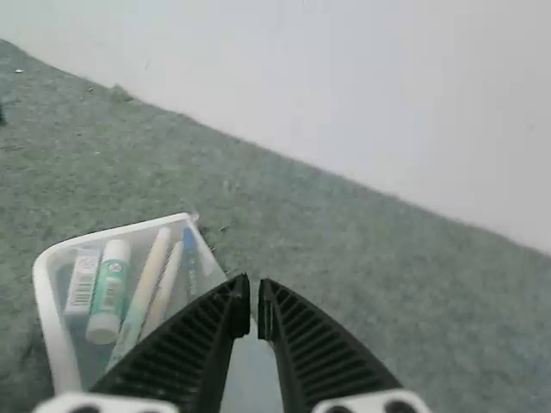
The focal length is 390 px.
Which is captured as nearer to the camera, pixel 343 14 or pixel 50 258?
pixel 50 258

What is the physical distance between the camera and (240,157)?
0.450 meters

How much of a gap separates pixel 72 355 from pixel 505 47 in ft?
1.433

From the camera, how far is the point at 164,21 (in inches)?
17.96

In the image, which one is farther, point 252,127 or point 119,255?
point 252,127

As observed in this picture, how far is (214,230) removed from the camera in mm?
356

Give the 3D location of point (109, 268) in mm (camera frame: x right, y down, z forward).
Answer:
(-132, 46, 296)

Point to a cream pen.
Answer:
(151, 275)

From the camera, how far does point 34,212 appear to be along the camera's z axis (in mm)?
335

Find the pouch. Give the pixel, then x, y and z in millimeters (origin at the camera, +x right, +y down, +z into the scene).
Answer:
(87, 371), at (-124, 104, 247)

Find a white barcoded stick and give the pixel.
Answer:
[82, 279]

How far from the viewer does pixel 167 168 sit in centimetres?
41.0

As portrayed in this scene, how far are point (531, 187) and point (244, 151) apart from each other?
12.70 inches

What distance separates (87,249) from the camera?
1.004 feet

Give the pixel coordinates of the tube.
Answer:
[110, 288]

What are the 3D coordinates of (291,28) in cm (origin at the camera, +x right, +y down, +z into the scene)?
(0.8, -19.2, 41.9)

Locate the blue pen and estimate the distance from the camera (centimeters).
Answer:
(190, 253), 32.7 centimeters

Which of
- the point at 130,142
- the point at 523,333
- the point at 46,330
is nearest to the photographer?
the point at 46,330

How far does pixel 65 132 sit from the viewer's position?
1.386ft

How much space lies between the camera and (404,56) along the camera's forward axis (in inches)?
15.72

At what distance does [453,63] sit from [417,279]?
216 mm

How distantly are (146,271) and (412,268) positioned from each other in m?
0.234
